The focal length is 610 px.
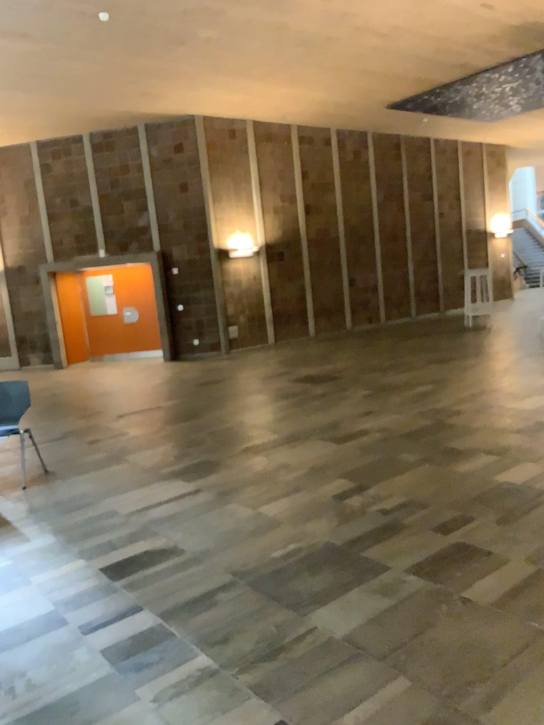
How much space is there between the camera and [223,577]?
304 centimetres

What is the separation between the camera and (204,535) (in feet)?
11.7

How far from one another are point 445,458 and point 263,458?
1.42 meters

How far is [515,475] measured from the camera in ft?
13.2

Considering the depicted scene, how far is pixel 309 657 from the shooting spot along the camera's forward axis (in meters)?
2.36

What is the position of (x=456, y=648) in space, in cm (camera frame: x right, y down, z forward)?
(70, 110, 233)

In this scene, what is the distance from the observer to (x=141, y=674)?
2.35m

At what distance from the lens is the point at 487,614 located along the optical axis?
8.28ft

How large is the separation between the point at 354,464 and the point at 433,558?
62.2 inches

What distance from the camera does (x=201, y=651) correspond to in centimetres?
245

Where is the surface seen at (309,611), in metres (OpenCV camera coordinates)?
(0.16, 1.11, 2.67)

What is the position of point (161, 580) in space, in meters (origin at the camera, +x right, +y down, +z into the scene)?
(-0.56, 1.11, 3.07)

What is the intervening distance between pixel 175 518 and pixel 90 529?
0.53 metres

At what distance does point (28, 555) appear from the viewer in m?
3.54

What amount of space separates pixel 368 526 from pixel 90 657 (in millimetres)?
1654

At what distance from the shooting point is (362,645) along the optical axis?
239 cm
